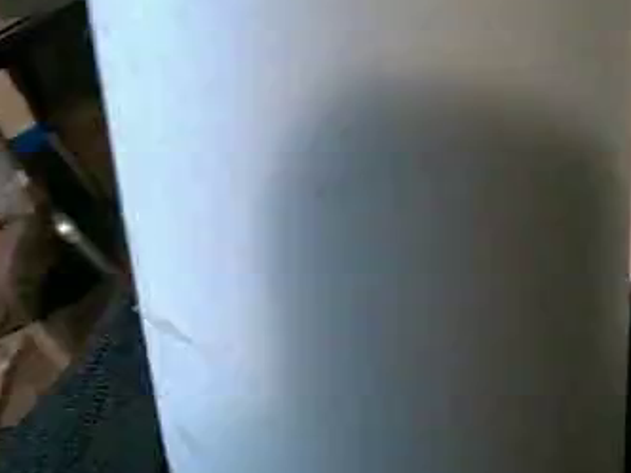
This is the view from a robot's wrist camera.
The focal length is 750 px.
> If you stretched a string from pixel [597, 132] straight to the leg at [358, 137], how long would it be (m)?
0.019 m
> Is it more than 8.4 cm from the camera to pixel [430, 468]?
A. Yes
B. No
B
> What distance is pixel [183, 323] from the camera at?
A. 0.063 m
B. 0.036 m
A
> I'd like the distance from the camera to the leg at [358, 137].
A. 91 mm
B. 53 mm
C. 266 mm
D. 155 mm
B
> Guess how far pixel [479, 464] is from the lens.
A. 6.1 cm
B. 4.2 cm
A
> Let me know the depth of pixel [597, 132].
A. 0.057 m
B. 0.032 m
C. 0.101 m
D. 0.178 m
A
